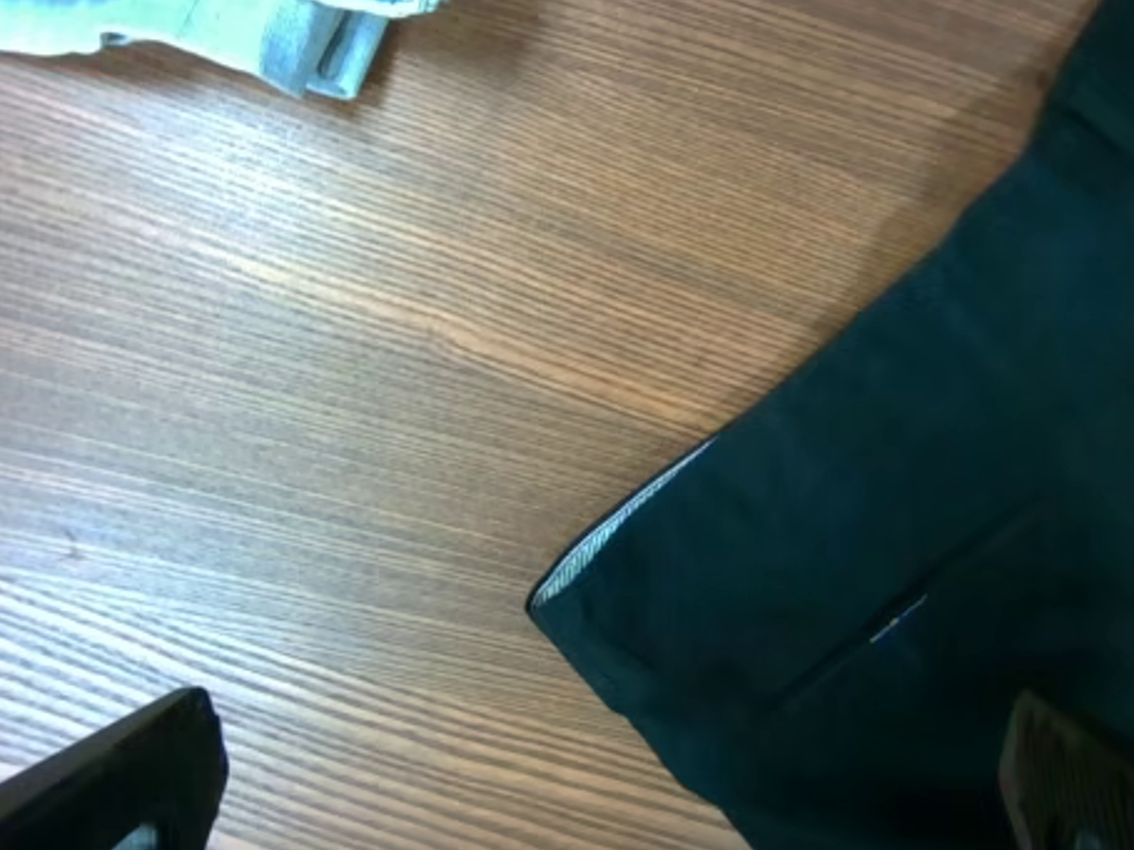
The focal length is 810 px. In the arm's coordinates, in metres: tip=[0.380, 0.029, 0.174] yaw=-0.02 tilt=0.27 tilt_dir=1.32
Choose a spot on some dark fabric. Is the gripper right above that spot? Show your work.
Dark fabric: at (1075, 467)
Going straight down, the gripper lands at: (582, 435)
Error right in the image ~ 0.178 m
Error up in the image ~ -0.011 m
Image right, in the arm's axes = (cos(yaw), sin(yaw)) = (cos(-0.02), sin(-0.02)) = (1.000, -0.020)
Image up, in the arm's axes = (-sin(yaw), cos(yaw)) = (0.020, 1.000)
Move = error right * image right + error up * image up = 0.178 * (1.000, -0.020) + (-0.011) * (0.020, 1.000) = (0.178, -0.015) m
Goal = tip + move = (0.380, 0.029) + (0.178, -0.015) = (0.558, 0.014) m
Length of the move = sqrt(0.178**2 + (-0.015)**2) = 0.179 m
Lined up (within 0.02 m)? 0.179 >= 0.02, so no
